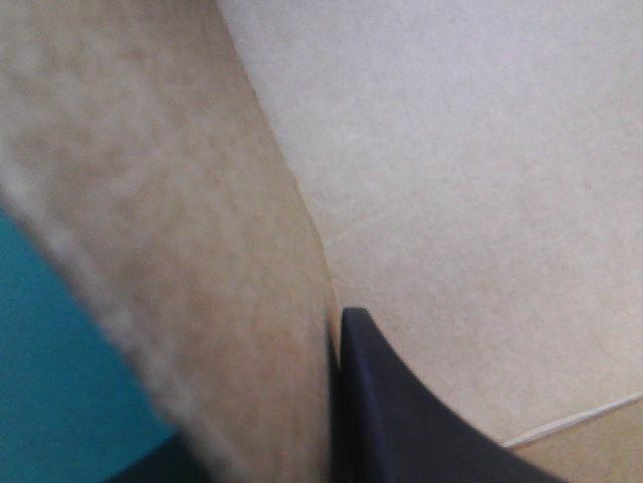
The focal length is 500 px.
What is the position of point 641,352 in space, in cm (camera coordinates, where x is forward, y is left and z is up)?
(16.9, -10.9, -4.6)

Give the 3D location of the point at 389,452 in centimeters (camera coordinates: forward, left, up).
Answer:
(6.4, -0.9, -3.0)

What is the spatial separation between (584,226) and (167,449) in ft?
0.479

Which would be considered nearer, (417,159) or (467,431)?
(467,431)

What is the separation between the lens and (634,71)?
0.153 metres

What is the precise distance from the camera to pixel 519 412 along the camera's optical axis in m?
0.176

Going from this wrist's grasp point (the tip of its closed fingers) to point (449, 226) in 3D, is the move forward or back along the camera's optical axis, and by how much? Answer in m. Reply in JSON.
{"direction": "forward", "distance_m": 0.045}

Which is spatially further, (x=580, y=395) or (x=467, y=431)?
(x=580, y=395)

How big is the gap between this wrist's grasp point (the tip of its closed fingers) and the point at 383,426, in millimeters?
50

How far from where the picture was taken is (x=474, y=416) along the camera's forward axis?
0.177 meters

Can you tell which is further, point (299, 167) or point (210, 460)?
point (299, 167)

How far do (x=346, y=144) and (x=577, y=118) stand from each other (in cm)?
7.2

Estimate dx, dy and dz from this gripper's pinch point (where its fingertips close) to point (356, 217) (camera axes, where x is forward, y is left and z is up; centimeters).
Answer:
(4.7, -1.2, 3.1)

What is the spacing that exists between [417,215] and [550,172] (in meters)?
0.044

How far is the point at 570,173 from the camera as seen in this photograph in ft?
0.523

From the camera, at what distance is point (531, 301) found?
16.8 centimetres

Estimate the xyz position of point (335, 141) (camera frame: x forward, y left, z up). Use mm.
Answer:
(163, -6, 25)

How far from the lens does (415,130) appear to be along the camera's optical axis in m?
0.160

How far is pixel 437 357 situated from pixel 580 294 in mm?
52

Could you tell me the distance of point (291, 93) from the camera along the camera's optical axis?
161 millimetres

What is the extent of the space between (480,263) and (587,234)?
35 millimetres

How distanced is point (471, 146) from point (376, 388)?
10.1cm

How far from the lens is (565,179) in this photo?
6.30 inches

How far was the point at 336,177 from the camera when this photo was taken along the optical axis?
16.5 cm
